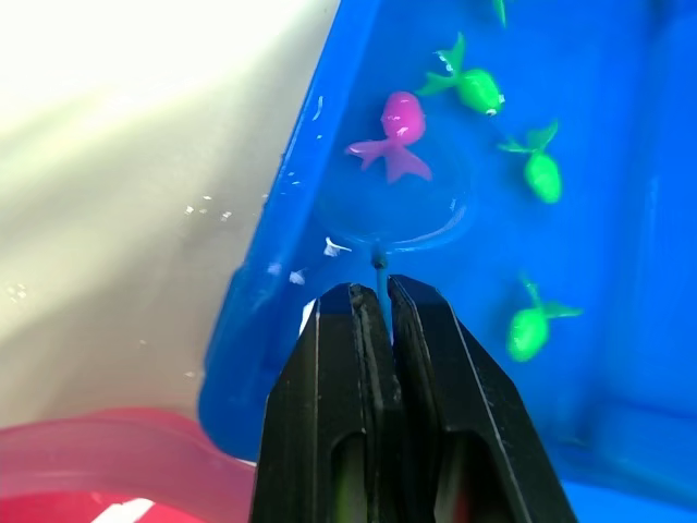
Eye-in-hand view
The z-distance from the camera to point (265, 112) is 17.5 centimeters.
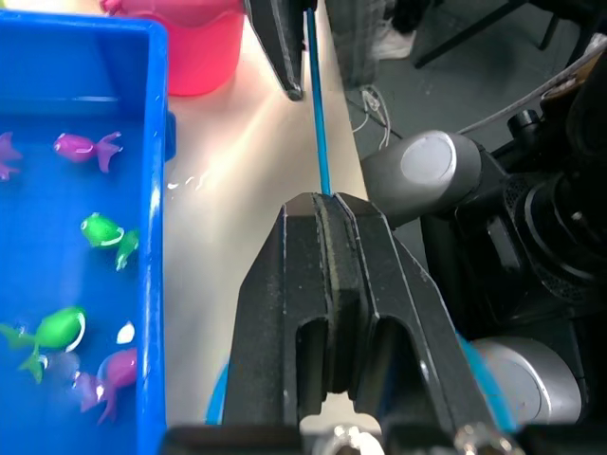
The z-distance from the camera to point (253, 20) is 10.4 centimeters.
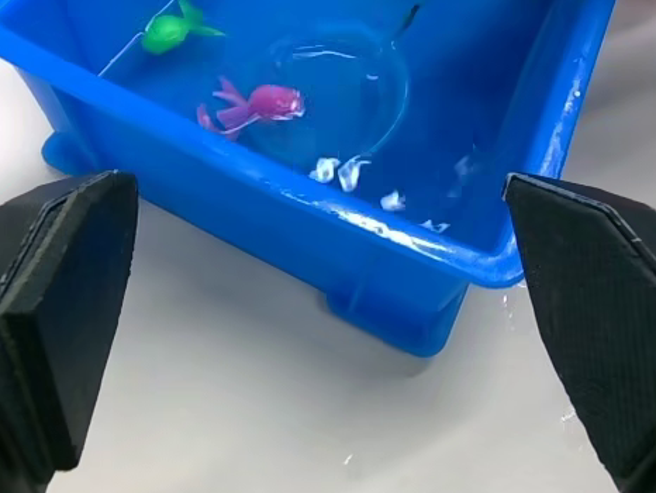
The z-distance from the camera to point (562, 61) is 20.0 centimeters.
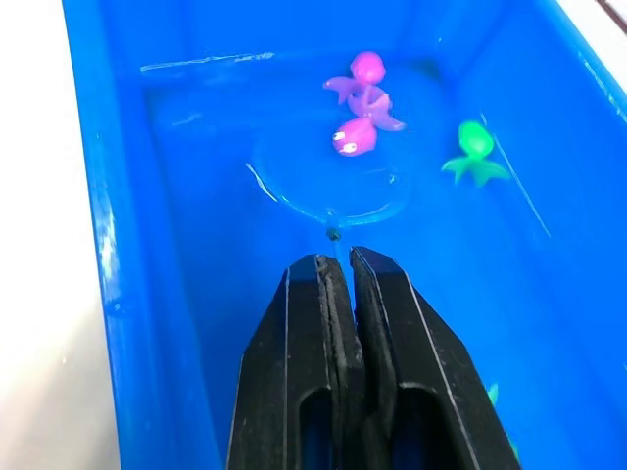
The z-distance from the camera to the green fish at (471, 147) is 18.9 centimeters.
